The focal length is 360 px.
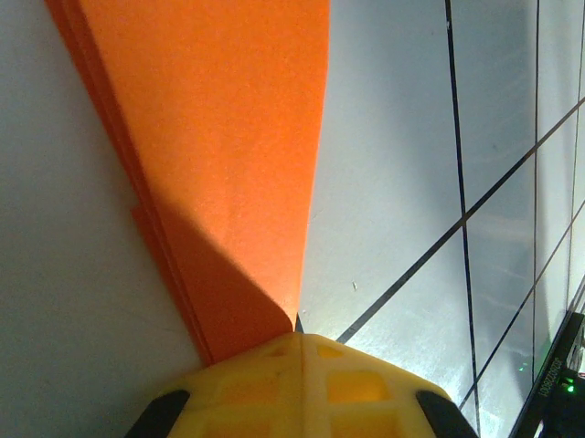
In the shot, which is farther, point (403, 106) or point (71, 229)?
point (403, 106)

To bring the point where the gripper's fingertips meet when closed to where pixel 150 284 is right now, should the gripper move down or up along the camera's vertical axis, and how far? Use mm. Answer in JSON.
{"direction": "up", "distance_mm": 22}

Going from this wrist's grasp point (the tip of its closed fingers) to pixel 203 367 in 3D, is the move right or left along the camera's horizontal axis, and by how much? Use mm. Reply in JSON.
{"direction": "left", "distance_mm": 21}

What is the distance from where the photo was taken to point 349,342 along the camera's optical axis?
0.113 m

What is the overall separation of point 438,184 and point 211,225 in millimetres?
99

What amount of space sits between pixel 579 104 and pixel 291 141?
29.5 centimetres

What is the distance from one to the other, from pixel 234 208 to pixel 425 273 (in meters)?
0.095

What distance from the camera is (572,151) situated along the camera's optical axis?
27.6 centimetres

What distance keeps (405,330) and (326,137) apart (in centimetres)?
8.3

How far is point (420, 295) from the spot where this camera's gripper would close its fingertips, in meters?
0.068

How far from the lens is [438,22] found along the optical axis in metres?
0.123

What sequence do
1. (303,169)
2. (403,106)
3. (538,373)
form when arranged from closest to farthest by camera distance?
(303,169) < (403,106) < (538,373)

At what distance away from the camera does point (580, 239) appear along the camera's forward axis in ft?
1.134

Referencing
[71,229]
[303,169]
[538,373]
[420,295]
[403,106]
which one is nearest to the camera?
[71,229]

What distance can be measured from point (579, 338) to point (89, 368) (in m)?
0.451

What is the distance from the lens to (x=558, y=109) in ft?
0.774

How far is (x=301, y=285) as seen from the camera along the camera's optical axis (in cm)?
9.5

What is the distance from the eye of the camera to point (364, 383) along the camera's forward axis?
0.236 ft

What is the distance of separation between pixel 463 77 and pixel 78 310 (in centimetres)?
15.0

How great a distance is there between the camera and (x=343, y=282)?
107mm

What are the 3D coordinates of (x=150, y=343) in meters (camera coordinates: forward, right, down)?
(0.070, -0.027, 0.024)

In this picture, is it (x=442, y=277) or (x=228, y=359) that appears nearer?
(x=228, y=359)

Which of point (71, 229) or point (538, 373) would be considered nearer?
point (71, 229)

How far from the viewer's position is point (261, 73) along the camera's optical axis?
0.074 m

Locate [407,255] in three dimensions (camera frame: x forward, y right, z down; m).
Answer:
(0.130, 0.042, 0.012)

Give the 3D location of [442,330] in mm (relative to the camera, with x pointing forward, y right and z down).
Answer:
(160, 67, 49)

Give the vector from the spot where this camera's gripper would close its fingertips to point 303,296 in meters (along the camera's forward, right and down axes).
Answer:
(0.003, 0.002, -0.014)
